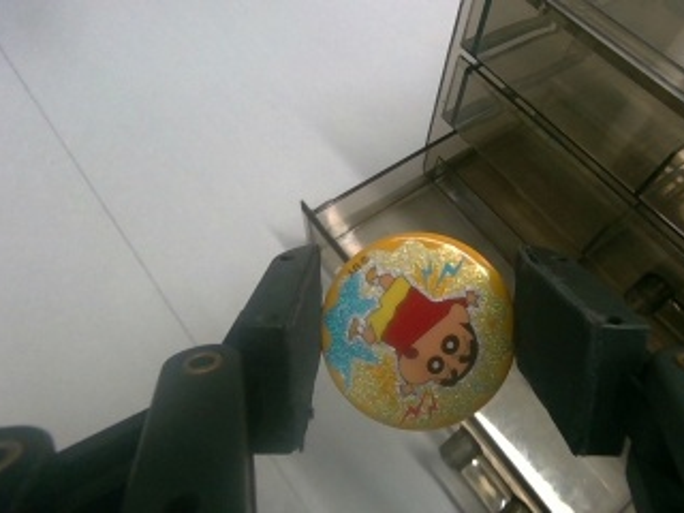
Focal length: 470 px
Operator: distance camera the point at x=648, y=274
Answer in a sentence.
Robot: That's 13.3 centimeters.
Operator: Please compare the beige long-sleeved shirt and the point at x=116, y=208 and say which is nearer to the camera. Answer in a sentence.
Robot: I can't tell, because I don't see any beige long-sleeved shirt.
